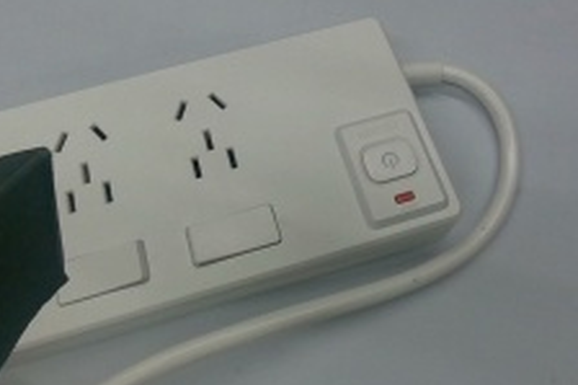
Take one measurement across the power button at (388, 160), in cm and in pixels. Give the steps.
True size ≈ 1.7 cm
Edge pixels: (368, 167), (414, 152)
Apparent size = √((414 − 368)² + (167 − 152)²) = 48 px
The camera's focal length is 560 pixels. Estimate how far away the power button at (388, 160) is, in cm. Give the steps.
Distance = focal length × true size / apparent size = 560 × 1.7 / 48 = 19.8 cm
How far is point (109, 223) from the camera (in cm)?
18.7
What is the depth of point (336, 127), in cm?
20.0
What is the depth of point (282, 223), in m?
0.186
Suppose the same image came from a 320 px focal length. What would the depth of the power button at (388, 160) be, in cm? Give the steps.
Distance = focal length × true size / apparent size = 320 × 1.7 / 48 = 11.3 cm
